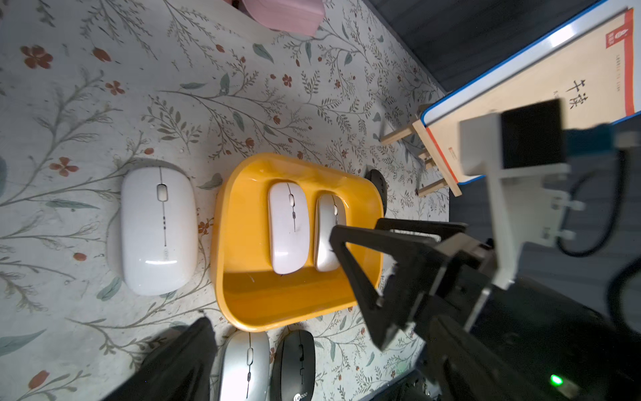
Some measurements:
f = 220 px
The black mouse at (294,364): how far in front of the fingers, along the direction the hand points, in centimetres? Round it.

10

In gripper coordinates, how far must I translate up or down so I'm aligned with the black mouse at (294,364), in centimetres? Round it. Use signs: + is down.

21

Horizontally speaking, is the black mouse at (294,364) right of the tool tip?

No.

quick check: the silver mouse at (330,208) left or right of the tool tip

right

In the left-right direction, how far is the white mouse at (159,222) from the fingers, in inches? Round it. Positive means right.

-5

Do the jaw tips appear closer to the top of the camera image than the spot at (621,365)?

Yes.

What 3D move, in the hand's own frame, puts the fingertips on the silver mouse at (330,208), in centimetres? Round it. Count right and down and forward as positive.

[2, 7, 23]

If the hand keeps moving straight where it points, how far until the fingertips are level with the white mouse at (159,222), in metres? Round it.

0.10

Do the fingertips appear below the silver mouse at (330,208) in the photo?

Yes.

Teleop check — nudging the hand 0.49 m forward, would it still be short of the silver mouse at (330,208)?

No.

